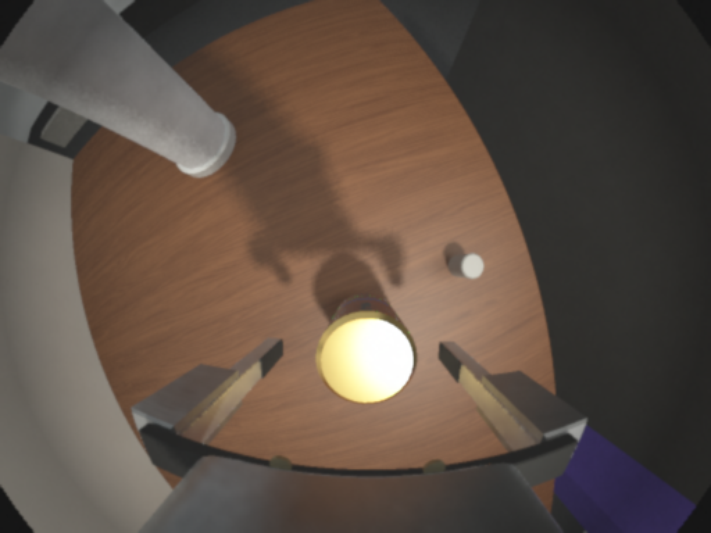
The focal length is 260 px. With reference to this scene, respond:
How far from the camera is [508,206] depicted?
272 mm

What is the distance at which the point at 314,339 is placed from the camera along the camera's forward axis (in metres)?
0.279

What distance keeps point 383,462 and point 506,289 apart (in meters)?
0.275

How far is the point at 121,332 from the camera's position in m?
0.289

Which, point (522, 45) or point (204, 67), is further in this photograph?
point (522, 45)

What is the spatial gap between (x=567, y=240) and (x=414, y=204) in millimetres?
497

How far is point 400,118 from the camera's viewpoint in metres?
0.275

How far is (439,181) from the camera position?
10.80 inches

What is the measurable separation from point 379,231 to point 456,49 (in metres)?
1.708

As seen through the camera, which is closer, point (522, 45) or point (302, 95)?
point (302, 95)

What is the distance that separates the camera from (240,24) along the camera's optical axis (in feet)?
3.903

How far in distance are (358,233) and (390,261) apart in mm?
45

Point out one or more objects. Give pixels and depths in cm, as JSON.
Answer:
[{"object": "cylinder", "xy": [465, 265], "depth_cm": 23.1}, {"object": "can", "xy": [365, 351], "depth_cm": 15.5}]

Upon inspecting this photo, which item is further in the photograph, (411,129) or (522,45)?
(522,45)

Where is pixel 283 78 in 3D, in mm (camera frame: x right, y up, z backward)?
(-98, 257, -280)

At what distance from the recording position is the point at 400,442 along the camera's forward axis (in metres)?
0.276

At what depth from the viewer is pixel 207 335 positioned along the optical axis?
283 millimetres

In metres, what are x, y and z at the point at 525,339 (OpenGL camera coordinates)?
(0.216, -0.092, -0.271)
